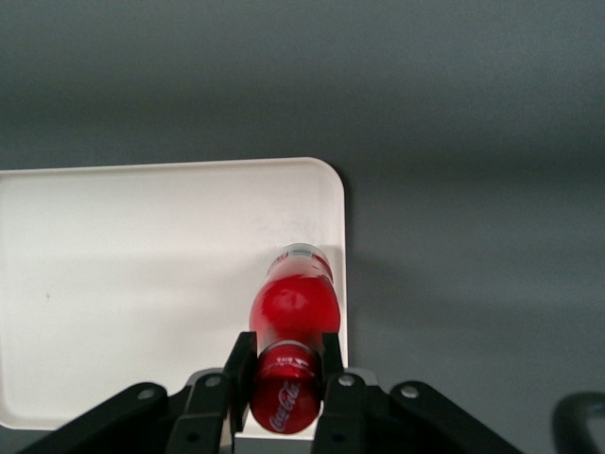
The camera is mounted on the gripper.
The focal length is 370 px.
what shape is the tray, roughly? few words rectangular with rounded corners
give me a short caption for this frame Black gripper holding a red Coke bottle over a pale tray
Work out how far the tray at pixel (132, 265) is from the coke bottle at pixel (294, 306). roughly 24.5cm
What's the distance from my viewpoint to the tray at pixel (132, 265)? Looks like 36.2cm.
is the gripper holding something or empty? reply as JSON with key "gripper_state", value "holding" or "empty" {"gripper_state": "holding"}
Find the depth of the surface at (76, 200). Estimated at 36.4cm.
